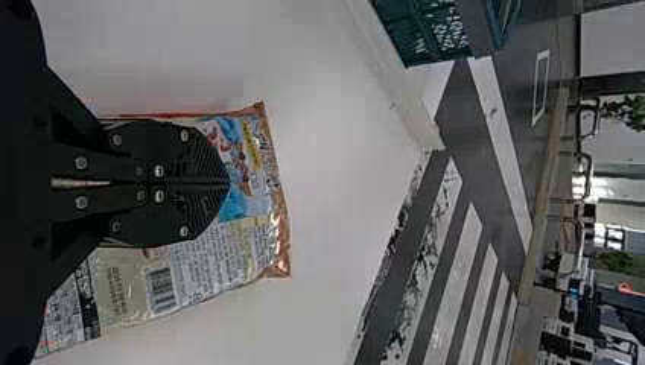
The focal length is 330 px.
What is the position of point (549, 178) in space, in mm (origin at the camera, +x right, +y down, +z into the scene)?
(4160, -44, 6138)

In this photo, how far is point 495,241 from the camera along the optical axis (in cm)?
403.3

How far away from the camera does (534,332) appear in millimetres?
6435

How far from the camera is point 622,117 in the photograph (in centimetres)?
675.9

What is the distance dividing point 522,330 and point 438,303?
3995 millimetres

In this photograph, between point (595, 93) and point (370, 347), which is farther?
point (595, 93)

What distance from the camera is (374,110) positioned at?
0.52 metres

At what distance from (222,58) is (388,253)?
6.300 feet

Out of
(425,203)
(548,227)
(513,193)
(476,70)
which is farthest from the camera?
(548,227)

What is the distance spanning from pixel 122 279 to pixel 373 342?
2.10 m

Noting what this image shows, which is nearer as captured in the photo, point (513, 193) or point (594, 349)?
point (513, 193)

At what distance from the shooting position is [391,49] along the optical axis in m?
0.47

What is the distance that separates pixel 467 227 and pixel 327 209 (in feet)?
10.15

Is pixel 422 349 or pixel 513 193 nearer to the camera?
pixel 422 349

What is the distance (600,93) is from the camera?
872.4cm

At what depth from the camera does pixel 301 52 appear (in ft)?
1.30

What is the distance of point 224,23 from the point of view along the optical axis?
1.039ft

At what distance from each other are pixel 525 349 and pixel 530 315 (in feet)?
2.05

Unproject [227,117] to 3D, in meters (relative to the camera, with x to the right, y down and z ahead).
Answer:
(-0.083, -0.052, 0.273)

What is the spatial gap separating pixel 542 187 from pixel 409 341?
5.07m

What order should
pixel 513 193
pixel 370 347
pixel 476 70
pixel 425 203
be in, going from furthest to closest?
pixel 513 193
pixel 476 70
pixel 425 203
pixel 370 347

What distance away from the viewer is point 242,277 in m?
0.28

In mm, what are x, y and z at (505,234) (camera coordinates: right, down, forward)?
(2394, 726, 4418)
